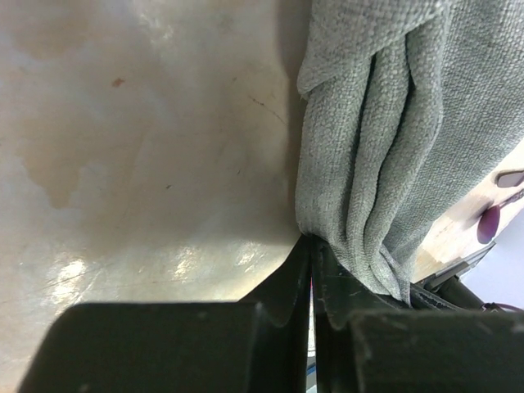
- How far must I translate sideways so my jaws align with the cloth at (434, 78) in meters? Leave out the unit. Positive means right.
= 0.030
